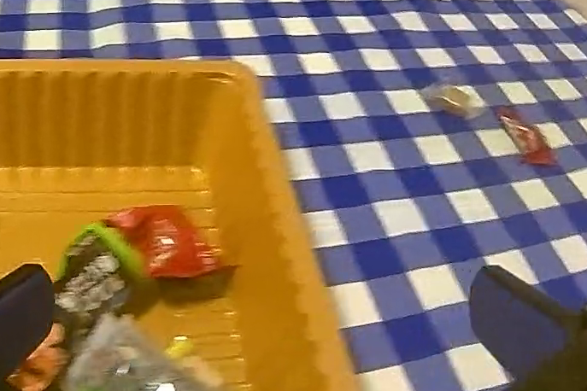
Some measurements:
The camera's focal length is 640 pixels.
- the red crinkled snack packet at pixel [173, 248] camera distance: 31.4 cm
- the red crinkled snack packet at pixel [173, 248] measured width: 3.1 cm
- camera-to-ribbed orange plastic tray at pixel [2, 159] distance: 37.4 cm
